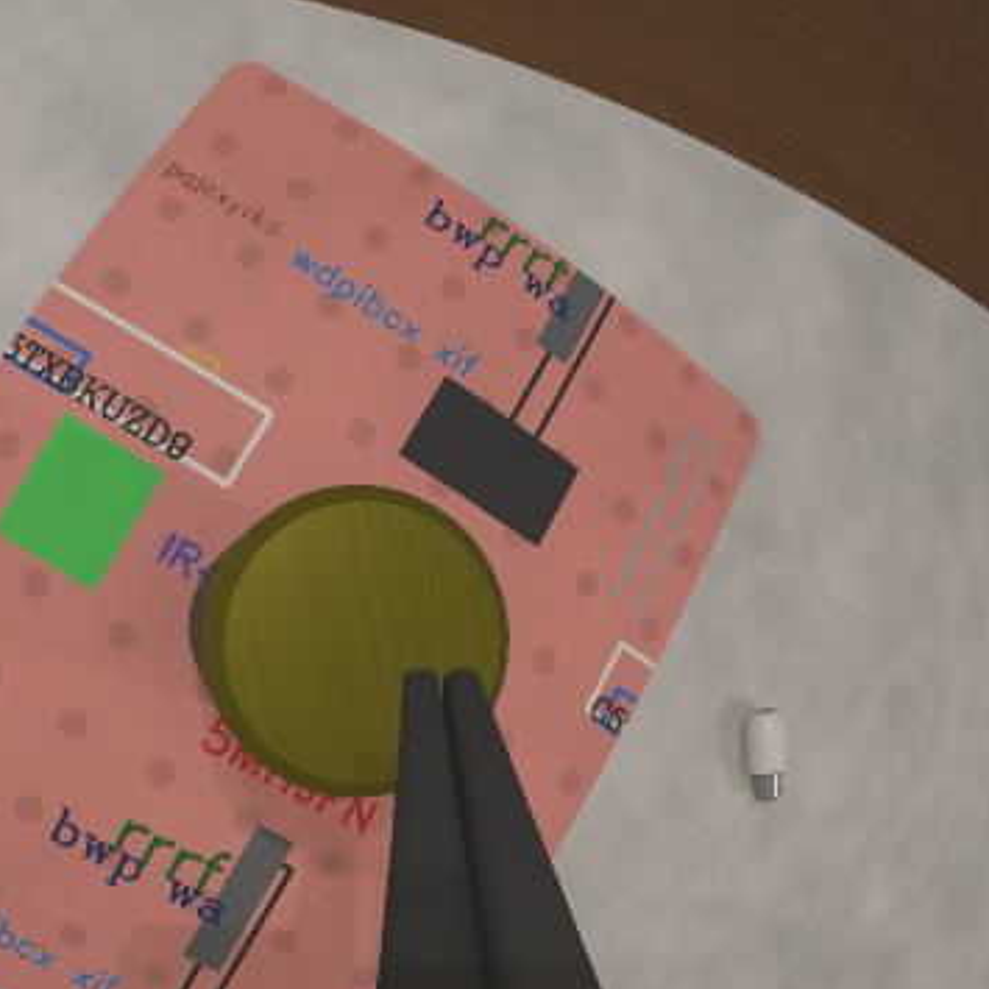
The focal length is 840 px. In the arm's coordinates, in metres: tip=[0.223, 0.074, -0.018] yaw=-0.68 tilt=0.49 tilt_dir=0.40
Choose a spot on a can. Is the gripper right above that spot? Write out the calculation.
Can: at (341, 631)
Where the gripper would land: (359, 680)
Gap right in the picture ≈ -0.003 m
Gap up in the picture ≈ 0.010 m
Picture right, in the arm's axes = (cos(yaw), sin(yaw)) = (cos(-0.68), sin(-0.68)) = (0.778, -0.629)
Picture up, in the arm's axes = (-sin(yaw), cos(yaw)) = (0.629, 0.778)
Move = gap right × picture right + gap up × picture up = -0.003 × (0.778, -0.629) + 0.010 × (0.629, 0.778) = (0.004, 0.010) m
Target = tip + move = (0.223, 0.074) + (0.004, 0.010) = (0.227, 0.084) m
Length of the move = √(0.004² + 0.010²) = 0.011 m
Lined up (within 0.02 m)? 0.011 < 0.02, so yes
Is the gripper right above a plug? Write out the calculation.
Plug: at (767, 753)
Where the gripper would land: (359, 680)
Gap right in the picture ≈ 0.200 m
Gap up in the picture ≈ -0.050 m
Picture right, in the arm's axes = (cos(yaw), sin(yaw)) = (cos(-0.68), sin(-0.68)) = (0.778, -0.629)
Picture up, in the arm's axes = (-sin(yaw), cos(yaw)) = (0.629, 0.778)
Move = gap right × picture right + gap up × picture up = 0.200 × (0.778, -0.629) + (-0.050) × (0.629, 0.778) = (0.124, -0.165) m
Target = tip + move = (0.223, 0.074) + (0.124, -0.165) = (0.347, -0.091) m
Length of the move = √(0.124² + (-0.165)²) = 0.206 m
Lined up (within 0.02 m)? 0.206 ≥ 0.02, so no
